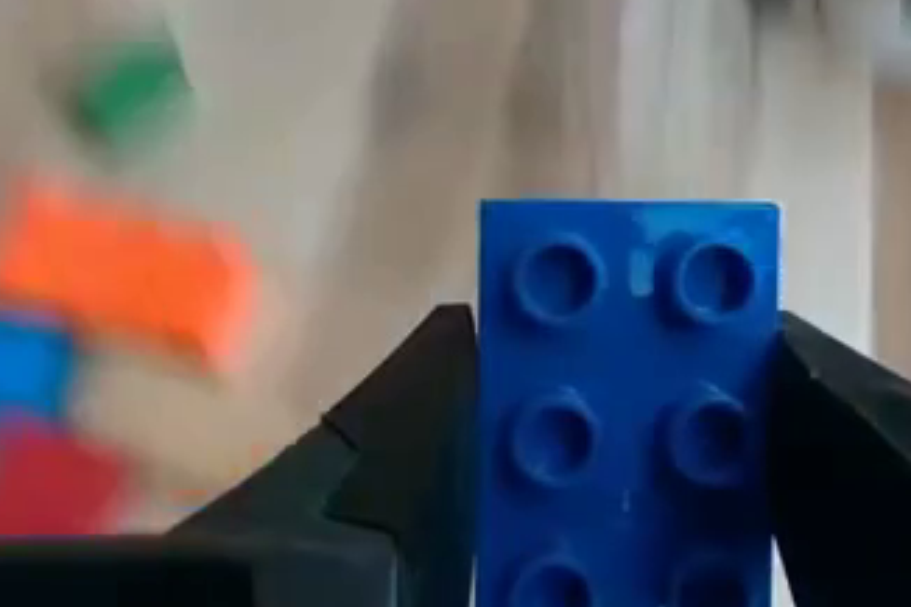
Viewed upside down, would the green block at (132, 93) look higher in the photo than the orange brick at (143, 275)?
no
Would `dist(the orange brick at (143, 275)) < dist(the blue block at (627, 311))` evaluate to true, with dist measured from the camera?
no
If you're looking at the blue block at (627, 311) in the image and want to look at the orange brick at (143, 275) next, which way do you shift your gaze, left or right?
left
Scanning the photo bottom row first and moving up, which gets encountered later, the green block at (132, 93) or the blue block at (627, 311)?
the green block
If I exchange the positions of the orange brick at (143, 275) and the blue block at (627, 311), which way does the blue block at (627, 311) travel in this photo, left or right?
left
